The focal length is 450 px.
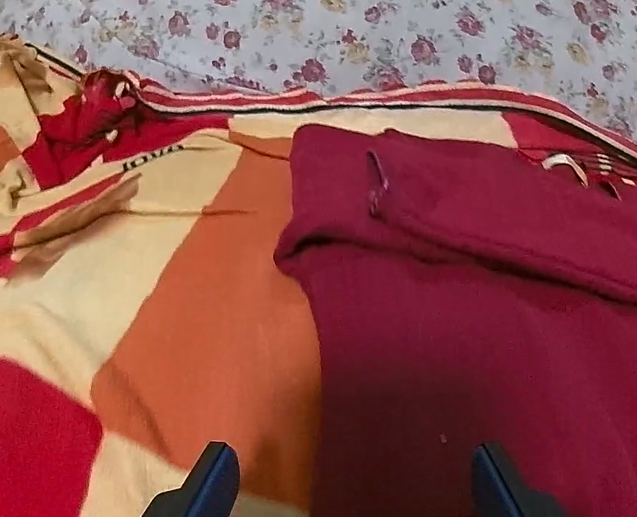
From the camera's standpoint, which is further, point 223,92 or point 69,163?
point 223,92

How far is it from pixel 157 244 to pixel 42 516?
0.16m

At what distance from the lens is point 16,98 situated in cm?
36.5

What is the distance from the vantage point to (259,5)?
0.42 metres

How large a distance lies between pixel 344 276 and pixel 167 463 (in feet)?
0.35

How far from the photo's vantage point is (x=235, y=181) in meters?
0.31

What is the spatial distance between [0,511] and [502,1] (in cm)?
55.4

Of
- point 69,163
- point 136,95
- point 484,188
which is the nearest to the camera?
point 484,188

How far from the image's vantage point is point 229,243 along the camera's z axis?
0.791ft

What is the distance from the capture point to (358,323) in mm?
176

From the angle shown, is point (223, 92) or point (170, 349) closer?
point (170, 349)

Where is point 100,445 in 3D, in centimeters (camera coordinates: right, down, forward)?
(-8.5, 6.7, 14.4)

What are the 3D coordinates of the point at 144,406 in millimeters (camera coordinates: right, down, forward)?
(-69, 56, 158)

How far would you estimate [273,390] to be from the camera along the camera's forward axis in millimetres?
166

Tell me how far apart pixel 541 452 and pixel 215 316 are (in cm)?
14.7

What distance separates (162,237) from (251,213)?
0.06 m

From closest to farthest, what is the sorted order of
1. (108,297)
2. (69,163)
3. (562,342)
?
(562,342), (108,297), (69,163)

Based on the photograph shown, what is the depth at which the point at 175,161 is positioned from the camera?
333 mm

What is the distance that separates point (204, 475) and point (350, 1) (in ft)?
1.48

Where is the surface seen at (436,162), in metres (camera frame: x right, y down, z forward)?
(0.078, -0.067, 0.292)

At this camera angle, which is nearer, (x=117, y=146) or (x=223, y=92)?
(x=117, y=146)

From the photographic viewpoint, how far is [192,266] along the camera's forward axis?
8.90 inches

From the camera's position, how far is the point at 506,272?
8.00 inches
